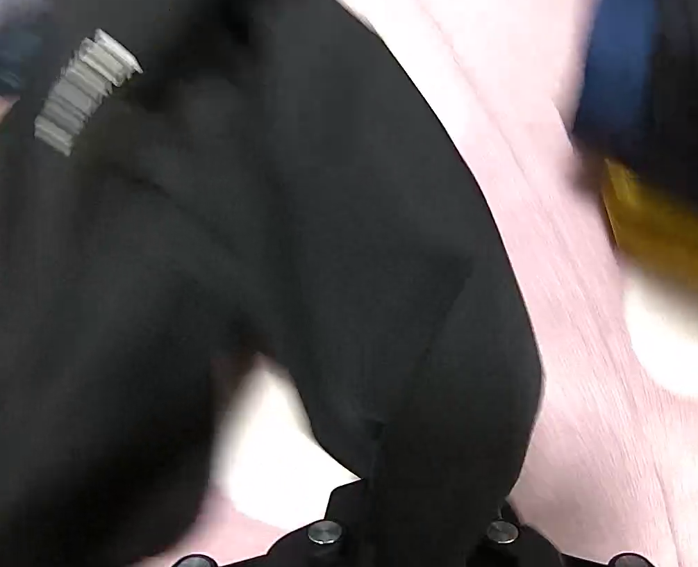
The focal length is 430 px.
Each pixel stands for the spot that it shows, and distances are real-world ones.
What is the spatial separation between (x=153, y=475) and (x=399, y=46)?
259mm

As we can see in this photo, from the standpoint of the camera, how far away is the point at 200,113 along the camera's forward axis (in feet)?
0.692

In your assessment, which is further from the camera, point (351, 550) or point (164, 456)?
point (164, 456)

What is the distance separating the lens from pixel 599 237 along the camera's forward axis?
0.169 m

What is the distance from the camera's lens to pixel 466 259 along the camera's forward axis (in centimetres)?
15.5

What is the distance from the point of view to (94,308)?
0.570 feet

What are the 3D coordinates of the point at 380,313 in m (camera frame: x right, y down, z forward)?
(0.012, 0.011, 0.162)

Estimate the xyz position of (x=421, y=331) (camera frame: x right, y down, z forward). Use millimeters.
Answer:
(26, 17, 152)

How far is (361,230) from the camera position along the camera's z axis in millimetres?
172

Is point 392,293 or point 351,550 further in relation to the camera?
point 392,293

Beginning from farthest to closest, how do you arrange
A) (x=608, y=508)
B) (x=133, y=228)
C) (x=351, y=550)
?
(x=133, y=228)
(x=608, y=508)
(x=351, y=550)

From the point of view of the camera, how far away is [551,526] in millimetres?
140

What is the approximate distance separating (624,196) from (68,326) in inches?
10.00

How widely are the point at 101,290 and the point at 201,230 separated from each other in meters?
0.056

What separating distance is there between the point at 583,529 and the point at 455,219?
14.1cm

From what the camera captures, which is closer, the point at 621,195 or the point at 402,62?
the point at 621,195

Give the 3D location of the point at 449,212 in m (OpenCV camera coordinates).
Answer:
(0.039, -0.029, 0.165)

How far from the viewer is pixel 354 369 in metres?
0.161

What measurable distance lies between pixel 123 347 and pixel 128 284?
28 mm

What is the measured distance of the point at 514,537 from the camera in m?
0.074

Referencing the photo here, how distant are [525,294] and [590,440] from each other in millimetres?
69

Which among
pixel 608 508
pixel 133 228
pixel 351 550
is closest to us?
pixel 351 550

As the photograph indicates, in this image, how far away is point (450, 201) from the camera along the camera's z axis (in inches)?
6.57
